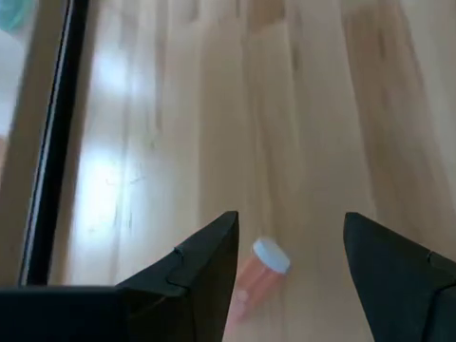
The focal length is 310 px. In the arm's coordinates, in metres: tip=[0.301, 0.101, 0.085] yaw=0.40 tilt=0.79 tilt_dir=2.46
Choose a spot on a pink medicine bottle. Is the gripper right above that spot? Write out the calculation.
Pink medicine bottle: at (255, 272)
Where the gripper would land: (352, 248)
Offset right in the image ≈ -0.067 m
Offset up in the image ≈ -0.013 m
Image right, in the arm's axes = (cos(yaw), sin(yaw)) = (cos(0.40), sin(0.40)) = (0.921, 0.389)
Image up, in the arm's axes = (-sin(yaw), cos(yaw)) = (-0.389, 0.921)
Move = offset right × image right + offset up × image up = -0.067 × (0.921, 0.389) + (-0.013) × (-0.389, 0.921) = (-0.057, -0.038) m
New position = tip + move = (0.301, 0.101) + (-0.057, -0.038) = (0.244, 0.063) m
Length of the move = √((-0.057)² + (-0.038)²) = 0.069 m
Lined up (within 0.02 m)? 0.069 ≥ 0.02, so no
